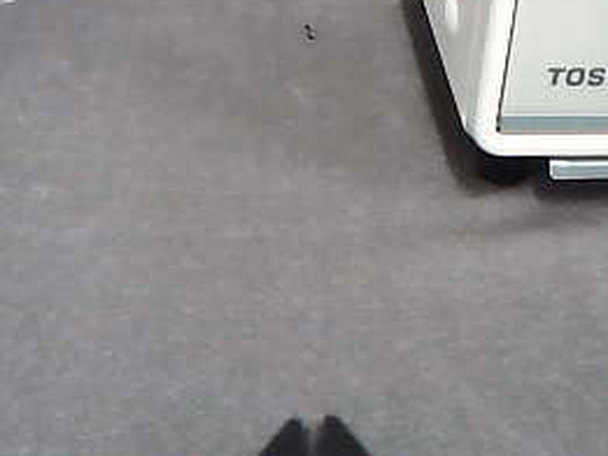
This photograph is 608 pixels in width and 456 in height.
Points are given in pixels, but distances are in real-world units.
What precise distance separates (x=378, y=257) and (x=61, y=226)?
10.6 cm

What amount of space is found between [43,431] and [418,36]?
269mm

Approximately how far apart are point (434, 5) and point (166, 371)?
0.187m

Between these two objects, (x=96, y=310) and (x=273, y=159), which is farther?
(x=273, y=159)

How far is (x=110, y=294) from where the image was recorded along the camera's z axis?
0.326m

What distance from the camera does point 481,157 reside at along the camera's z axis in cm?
39.3

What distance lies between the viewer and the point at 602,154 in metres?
0.347

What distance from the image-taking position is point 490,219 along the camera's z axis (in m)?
0.362

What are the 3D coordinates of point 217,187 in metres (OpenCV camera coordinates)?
(-0.030, -0.014, 0.373)

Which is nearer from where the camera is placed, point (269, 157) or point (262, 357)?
point (262, 357)

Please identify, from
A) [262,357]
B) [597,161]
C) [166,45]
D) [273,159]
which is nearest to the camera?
[262,357]

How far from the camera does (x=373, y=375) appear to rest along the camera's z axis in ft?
0.989

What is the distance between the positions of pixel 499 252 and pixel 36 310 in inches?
5.84

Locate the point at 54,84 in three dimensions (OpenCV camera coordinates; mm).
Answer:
(-101, -58, 430)

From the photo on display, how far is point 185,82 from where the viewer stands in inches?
17.10

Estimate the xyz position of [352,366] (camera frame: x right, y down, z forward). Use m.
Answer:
(0.014, 0.040, 0.304)

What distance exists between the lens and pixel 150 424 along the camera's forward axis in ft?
0.933

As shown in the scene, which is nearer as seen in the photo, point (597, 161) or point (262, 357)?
point (262, 357)

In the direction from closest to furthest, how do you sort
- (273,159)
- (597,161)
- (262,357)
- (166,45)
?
1. (262,357)
2. (597,161)
3. (273,159)
4. (166,45)

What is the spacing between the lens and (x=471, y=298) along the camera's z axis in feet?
1.078

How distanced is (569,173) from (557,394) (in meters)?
0.088

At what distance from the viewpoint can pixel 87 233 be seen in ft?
1.148

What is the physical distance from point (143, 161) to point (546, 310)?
0.508 ft
